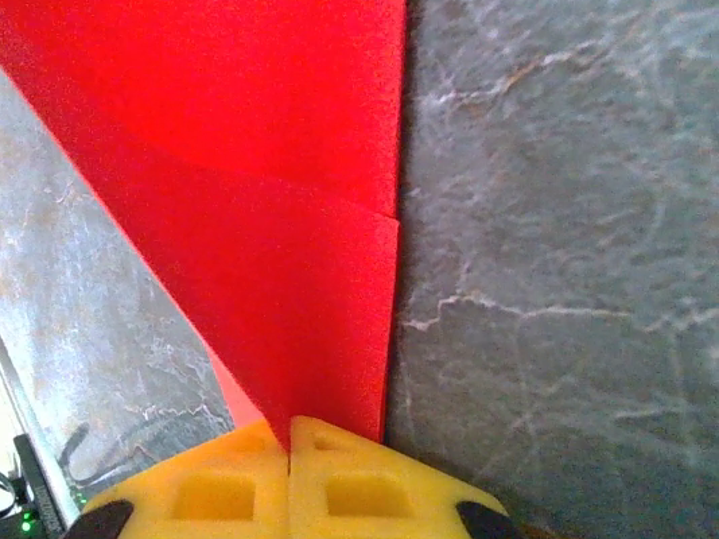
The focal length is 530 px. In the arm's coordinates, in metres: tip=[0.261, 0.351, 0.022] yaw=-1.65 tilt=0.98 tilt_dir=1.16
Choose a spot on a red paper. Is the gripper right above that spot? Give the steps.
Red paper: pixel (212, 70)
Where the gripper would land: (321, 432)
Gap right in the picture ≈ -0.005 m
Gap up in the picture ≈ 0.063 m
Picture right, in the arm's axes = (cos(yaw), sin(yaw)) = (cos(-1.65), sin(-1.65)) = (-0.079, -0.997)
Picture up, in the arm's axes = (-sin(yaw), cos(yaw)) = (0.997, -0.079)
Move = gap right × picture right + gap up × picture up = -0.005 × (-0.079, -0.997) + 0.063 × (0.997, -0.079) = (0.063, 0.000) m
New position = tip + move = (0.261, 0.351) + (0.063, 0.000) = (0.324, 0.351) m
Distance to move = √(0.063² + 0.000²) = 0.063 m
Lined up (within 0.02 m)? 0.063 ≥ 0.02, so no
